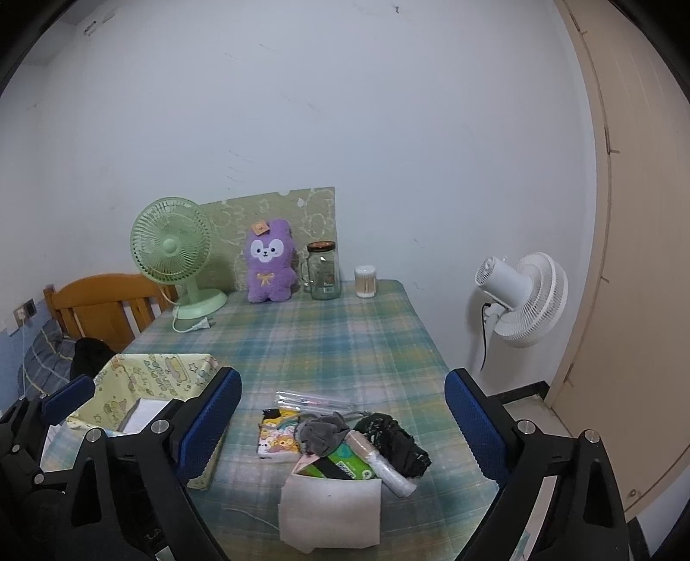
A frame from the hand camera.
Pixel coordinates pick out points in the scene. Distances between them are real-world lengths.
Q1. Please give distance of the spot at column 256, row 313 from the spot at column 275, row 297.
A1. approx. 7.4 centimeters

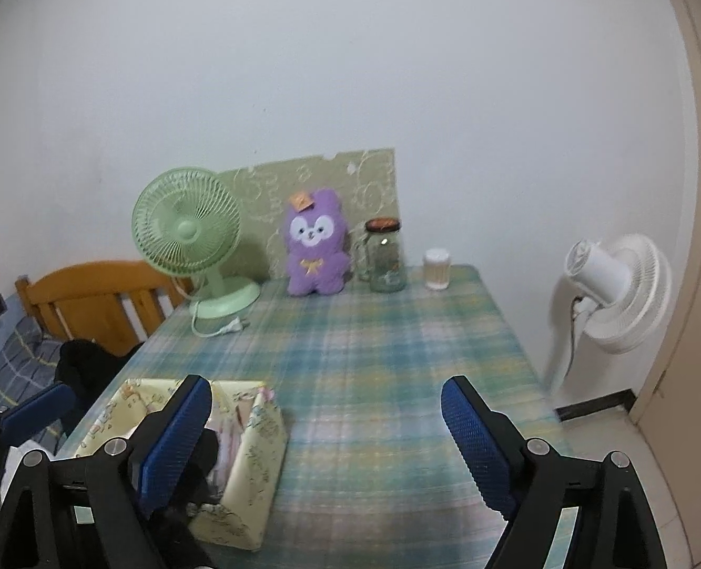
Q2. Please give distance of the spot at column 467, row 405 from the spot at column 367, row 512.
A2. approx. 25.1 centimeters

